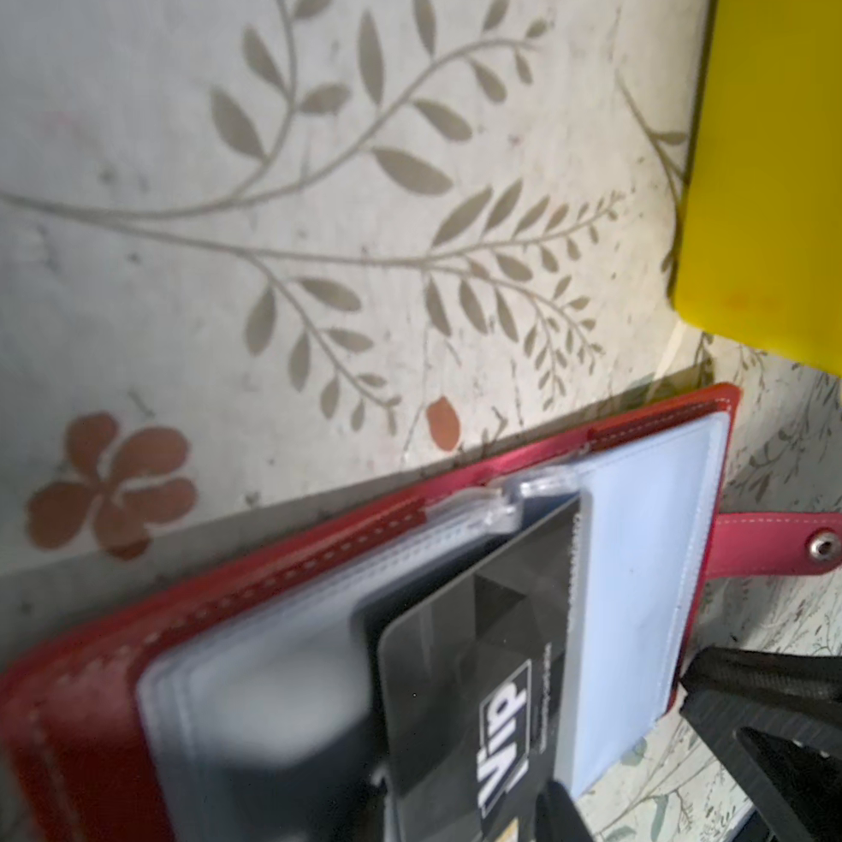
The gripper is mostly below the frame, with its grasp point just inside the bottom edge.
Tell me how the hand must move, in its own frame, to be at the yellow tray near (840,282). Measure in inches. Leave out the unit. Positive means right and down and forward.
[2.5, -2.9, 1.4]
